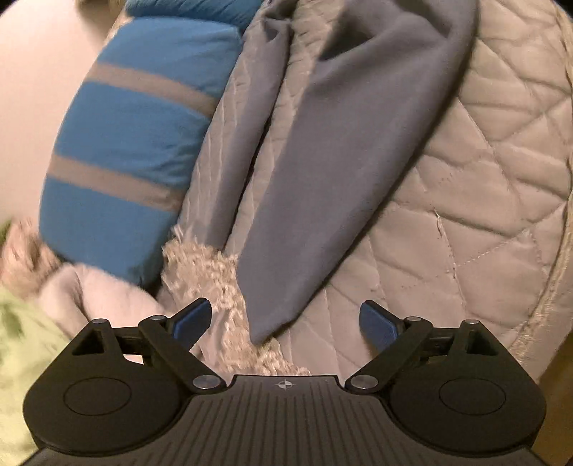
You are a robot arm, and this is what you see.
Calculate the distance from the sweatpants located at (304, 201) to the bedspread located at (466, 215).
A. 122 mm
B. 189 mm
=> A.
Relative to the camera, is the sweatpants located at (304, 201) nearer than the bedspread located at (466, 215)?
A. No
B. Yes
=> A.
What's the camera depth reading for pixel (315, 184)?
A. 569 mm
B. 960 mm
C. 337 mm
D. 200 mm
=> D.
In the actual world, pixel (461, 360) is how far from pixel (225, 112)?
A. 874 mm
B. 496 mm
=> B.
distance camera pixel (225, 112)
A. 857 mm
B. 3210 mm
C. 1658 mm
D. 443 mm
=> D.
